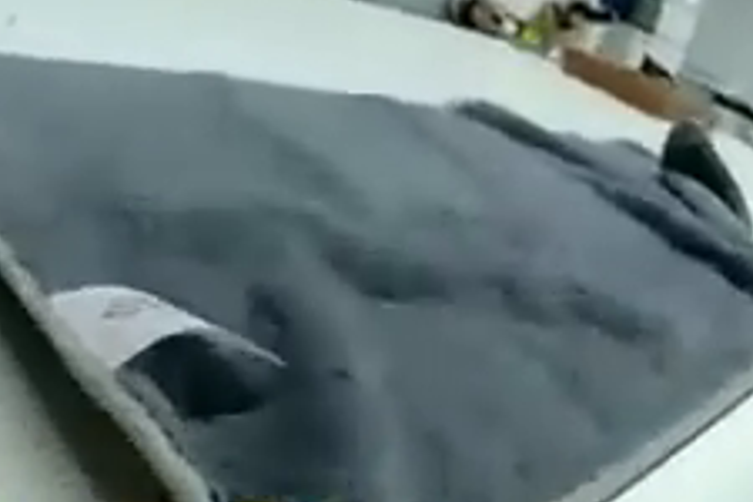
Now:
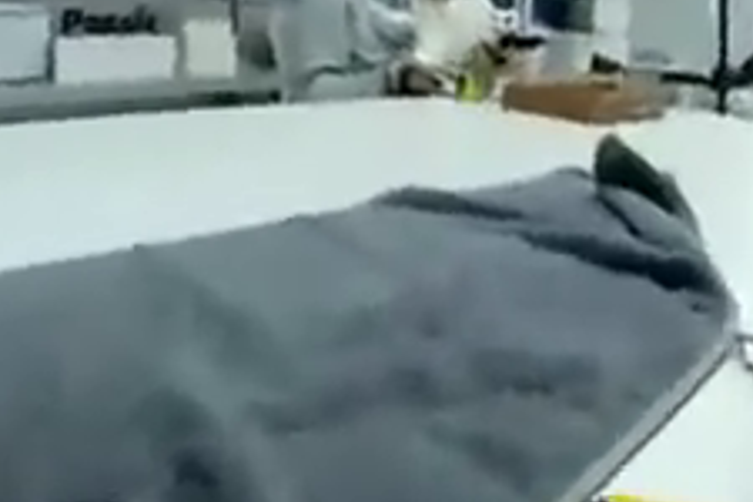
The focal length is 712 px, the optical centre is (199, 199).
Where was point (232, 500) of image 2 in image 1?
[311, 349]
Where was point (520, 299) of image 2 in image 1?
[596, 243]
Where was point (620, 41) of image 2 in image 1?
[677, 51]
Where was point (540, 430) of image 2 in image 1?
[619, 377]
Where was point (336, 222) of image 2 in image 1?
[416, 114]
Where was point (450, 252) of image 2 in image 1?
[526, 176]
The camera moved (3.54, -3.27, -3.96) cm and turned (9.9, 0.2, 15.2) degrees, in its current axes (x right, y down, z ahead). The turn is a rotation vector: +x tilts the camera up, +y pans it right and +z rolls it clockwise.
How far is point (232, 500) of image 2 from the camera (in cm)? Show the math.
Same point in image 1: (311, 349)
Lens distortion: too large to triangulate
Depth by eye ≈ 21.4 cm
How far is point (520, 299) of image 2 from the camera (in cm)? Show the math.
Same point in image 1: (596, 243)
Lens distortion: too large to triangulate
Depth by eye ≈ 38.0 cm
